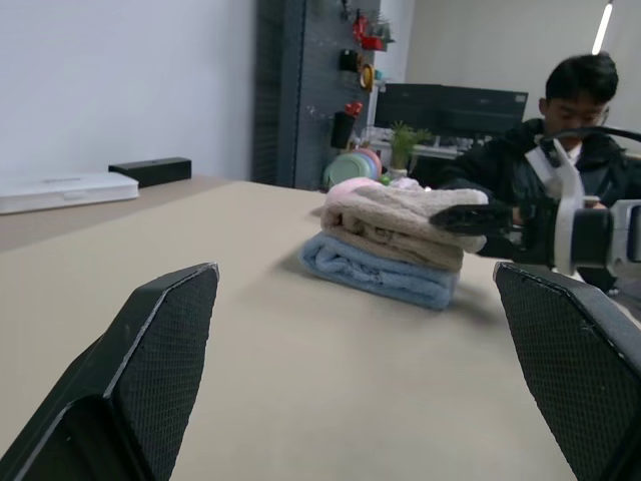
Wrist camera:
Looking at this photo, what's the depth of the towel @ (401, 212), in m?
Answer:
~0.371 meters
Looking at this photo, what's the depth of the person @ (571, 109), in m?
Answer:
~0.914 meters
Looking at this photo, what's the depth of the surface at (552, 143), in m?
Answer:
~0.327 meters
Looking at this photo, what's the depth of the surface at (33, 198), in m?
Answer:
~0.515 meters
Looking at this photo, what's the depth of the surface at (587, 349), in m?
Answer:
~0.067 meters
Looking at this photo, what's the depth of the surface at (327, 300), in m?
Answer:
~0.356 meters
